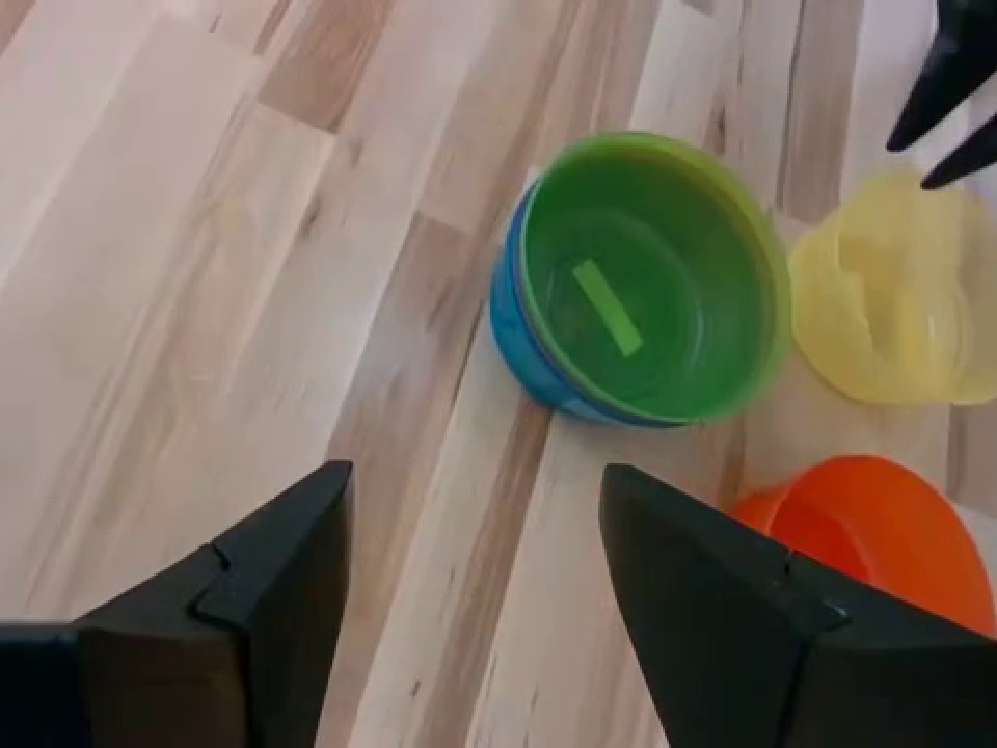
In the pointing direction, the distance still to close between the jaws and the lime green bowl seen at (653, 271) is 21.1 cm.
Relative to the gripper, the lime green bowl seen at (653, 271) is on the right.
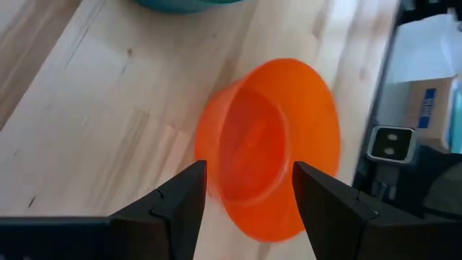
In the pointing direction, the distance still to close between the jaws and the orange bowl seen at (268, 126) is 9.7 cm.
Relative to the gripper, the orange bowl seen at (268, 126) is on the right.
